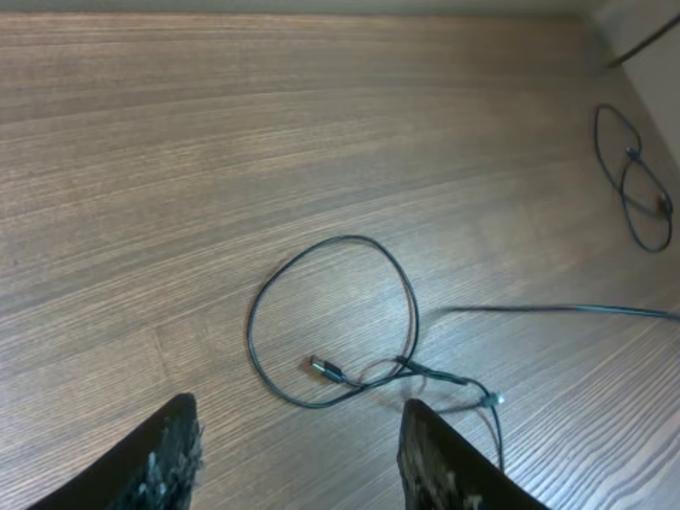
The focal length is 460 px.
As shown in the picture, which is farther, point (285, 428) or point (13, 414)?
point (285, 428)

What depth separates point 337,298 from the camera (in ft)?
1.388

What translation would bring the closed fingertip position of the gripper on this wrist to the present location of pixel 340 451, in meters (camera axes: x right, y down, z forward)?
(0.008, 0.128, 0.284)

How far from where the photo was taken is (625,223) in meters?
0.724

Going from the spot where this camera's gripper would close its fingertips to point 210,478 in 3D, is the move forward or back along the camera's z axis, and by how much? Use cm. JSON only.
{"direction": "forward", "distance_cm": 22.7}

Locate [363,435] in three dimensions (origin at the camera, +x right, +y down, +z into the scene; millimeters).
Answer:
(19, 154, 393)

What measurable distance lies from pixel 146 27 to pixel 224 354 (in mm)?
307

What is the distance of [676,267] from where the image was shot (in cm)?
76.0

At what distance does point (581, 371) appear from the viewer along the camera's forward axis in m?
0.563

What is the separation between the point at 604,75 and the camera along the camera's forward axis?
2.802 feet

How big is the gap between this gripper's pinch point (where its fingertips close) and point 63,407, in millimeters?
271

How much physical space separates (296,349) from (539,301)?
326mm

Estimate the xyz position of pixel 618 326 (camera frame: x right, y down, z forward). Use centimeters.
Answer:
(36.5, 9.4, 62.8)

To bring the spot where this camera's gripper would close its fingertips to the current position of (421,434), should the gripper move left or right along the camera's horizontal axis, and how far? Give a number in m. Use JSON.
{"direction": "right", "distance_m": 0.022}

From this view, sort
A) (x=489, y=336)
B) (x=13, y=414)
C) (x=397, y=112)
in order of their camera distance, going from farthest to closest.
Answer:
(x=397, y=112) > (x=489, y=336) > (x=13, y=414)

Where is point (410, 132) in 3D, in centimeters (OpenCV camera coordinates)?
(8.1, -14.3, 54.5)

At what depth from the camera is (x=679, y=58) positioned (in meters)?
0.853

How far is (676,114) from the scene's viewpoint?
0.875m

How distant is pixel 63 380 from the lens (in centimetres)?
29.4

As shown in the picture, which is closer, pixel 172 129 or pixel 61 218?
pixel 61 218

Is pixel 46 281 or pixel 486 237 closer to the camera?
pixel 46 281

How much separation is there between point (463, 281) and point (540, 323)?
4.70 inches

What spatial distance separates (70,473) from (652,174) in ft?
3.061

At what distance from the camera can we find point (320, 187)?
17.85 inches

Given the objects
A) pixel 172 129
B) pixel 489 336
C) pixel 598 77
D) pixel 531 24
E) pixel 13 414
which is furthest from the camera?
pixel 598 77

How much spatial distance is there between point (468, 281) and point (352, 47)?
0.301 m

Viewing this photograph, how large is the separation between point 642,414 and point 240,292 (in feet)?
1.756
